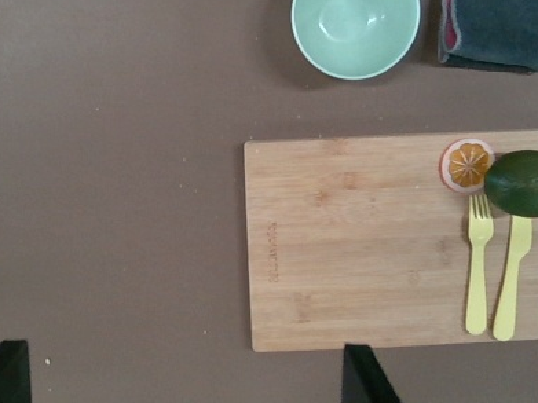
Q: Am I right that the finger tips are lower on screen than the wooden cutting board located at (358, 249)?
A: yes
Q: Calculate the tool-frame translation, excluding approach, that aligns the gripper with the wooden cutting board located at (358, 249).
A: 0.157 metres to the right, 0.081 metres down
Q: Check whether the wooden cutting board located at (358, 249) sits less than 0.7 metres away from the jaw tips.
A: yes
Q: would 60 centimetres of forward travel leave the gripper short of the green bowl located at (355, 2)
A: no
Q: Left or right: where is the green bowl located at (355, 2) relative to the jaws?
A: right
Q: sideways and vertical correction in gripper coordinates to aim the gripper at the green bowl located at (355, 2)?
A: 0.142 metres to the right, 0.176 metres up
